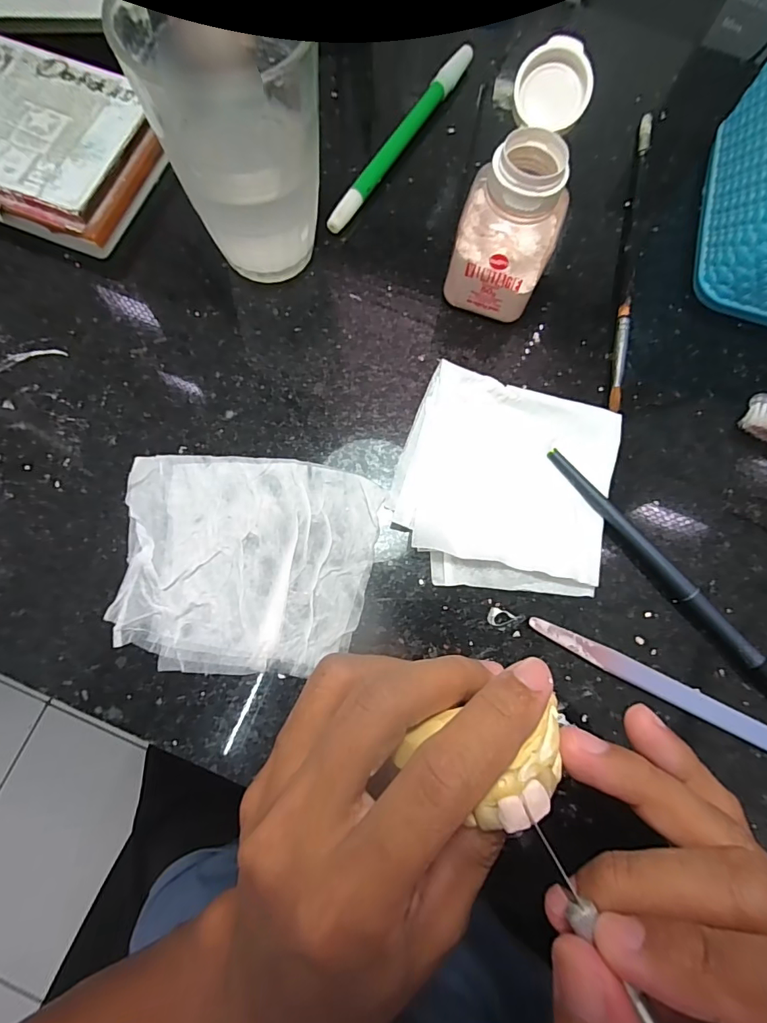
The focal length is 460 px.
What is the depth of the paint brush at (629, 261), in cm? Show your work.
Edge pixels: (644, 114), (610, 410)
Real span parallel to the image plane: about 15.7 cm
Apparent span = sqrt((644 - 610)^2 + (410 - 114)^2) = 298 px
Depth = focal length * real span / apparent span = 460 * 15.7 / 298 = 24.2 cm
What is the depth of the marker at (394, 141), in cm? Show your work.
Edge pixels: (471, 47), (330, 233)
Real span parallel to the image plane: about 12.7 cm
Apparent span = sqrt((471 - 330)^2 + (233 - 47)^2) = 233 px
Depth = focal length * real span / apparent span = 460 * 12.7 / 233 = 25.1 cm
